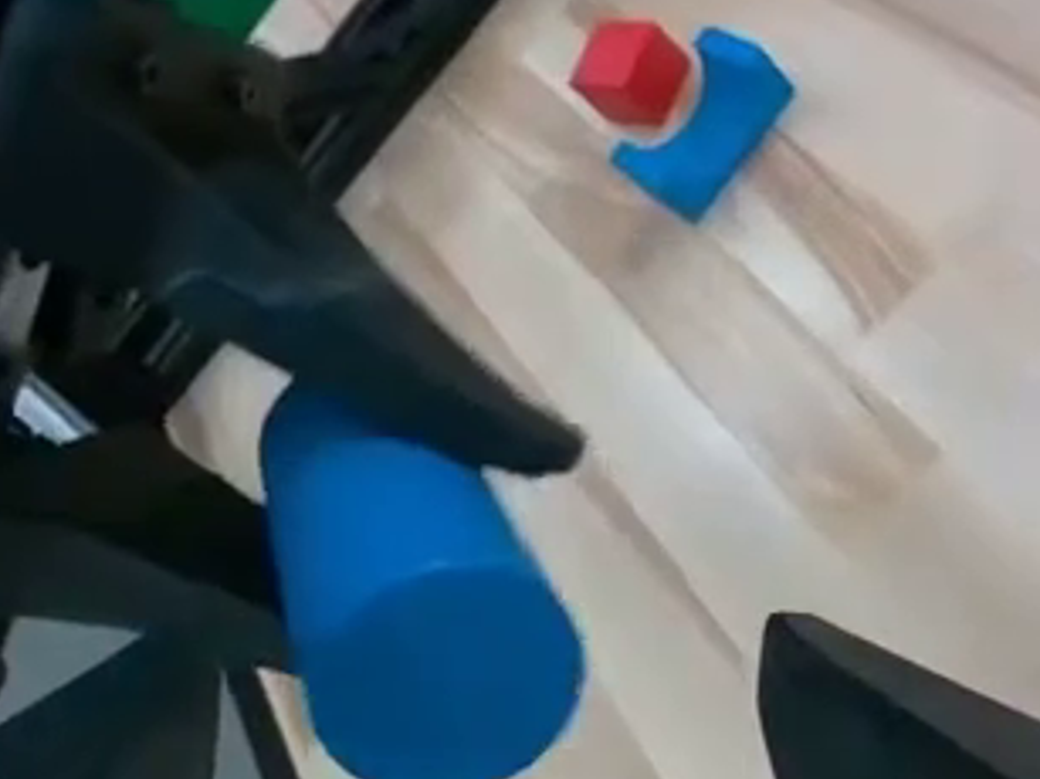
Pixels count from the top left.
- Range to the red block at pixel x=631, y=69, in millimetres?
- Estimated at 422 millimetres.
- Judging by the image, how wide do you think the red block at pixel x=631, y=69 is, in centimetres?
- My estimate is 4 centimetres.
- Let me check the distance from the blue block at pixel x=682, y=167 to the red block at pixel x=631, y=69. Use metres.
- That's roughly 0.05 metres.
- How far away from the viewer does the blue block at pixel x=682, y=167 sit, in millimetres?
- I'd estimate 403 millimetres.
